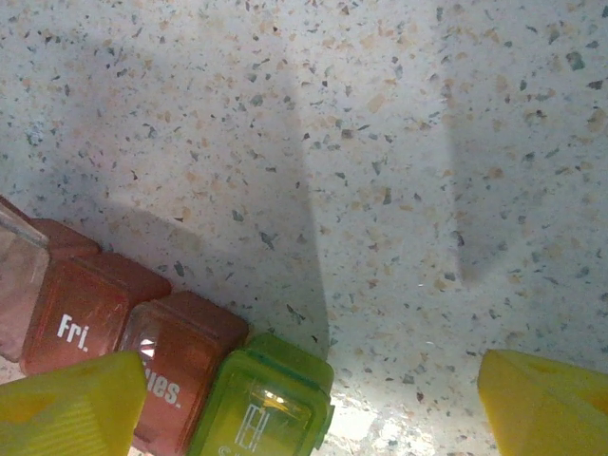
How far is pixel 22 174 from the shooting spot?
0.434ft

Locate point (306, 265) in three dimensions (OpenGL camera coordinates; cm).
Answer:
(0.0, -1.0, -11.0)

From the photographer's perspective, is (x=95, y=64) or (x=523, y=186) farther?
(x=95, y=64)

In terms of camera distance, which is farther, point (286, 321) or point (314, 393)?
point (286, 321)

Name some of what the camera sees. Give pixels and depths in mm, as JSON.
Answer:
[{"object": "containers", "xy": [147, 360], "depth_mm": 98}]

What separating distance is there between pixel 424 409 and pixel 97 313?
0.311 ft

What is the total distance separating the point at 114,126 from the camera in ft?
0.402

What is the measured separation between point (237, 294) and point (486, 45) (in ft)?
0.323

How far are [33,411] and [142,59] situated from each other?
4.02 inches

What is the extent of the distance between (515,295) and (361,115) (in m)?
0.064

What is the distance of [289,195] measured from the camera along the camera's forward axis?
0.110 metres

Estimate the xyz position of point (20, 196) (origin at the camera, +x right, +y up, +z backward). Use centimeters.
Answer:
(-10.3, 1.3, -13.3)

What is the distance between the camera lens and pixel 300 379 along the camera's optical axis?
9.1cm

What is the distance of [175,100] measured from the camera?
11.7 centimetres

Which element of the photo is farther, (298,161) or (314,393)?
(298,161)

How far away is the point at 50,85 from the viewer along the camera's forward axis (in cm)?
12.7

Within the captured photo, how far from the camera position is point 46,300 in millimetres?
105

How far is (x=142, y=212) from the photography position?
0.122m
